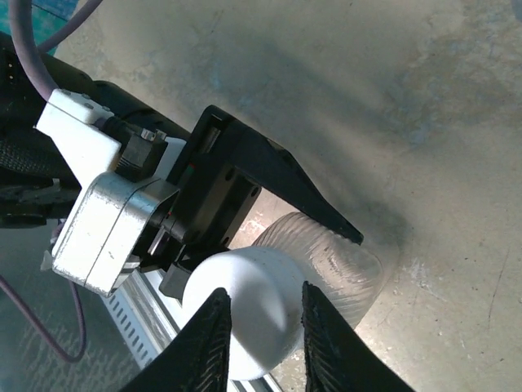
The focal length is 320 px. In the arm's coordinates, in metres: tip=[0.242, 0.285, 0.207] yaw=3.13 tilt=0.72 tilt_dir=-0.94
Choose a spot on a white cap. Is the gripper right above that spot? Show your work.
White cap: at (249, 322)
Spot straight below the gripper: (266, 303)
Offset right in the picture: about -0.005 m
Offset up in the picture: about -0.006 m
Picture right, in the arm's axes = (cos(yaw), sin(yaw)) = (cos(3.13), sin(3.13)) = (-1.000, 0.012)
Picture up, in the arm's axes = (-sin(yaw), cos(yaw)) = (-0.012, -1.000)
Move = offset right * picture right + offset up * picture up = -0.005 * (-1.000, 0.012) + (-0.006) * (-0.012, -1.000) = (0.005, 0.006) m
New position = tip + move = (0.242, 0.285) + (0.005, 0.006) = (0.247, 0.291) m
Distance to move = sqrt(0.005^2 + 0.006^2) = 0.008 m
Lined up (within 0.02 m)? 0.008 < 0.02, so yes
